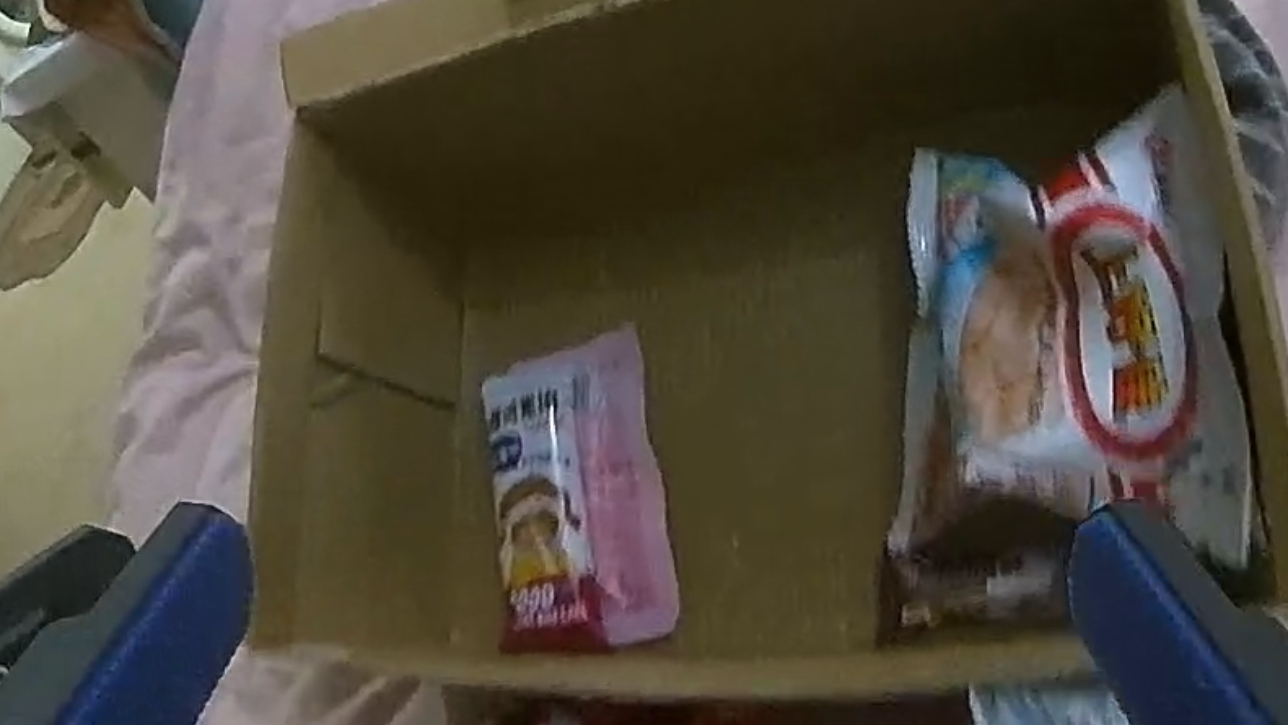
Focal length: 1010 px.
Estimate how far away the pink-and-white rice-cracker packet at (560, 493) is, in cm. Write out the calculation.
Physical size ≈ 5.7 cm
Endpoints: (494, 500), (661, 483)
Size in pixels = √((661 - 494)² + (500 - 483)²) = 168 px
Depth = focal length × physical size / size in pixels = 1010 × 5.7 / 168 = 34.3 cm
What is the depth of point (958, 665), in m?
0.189
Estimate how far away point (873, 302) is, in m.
0.323
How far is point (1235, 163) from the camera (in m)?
0.191
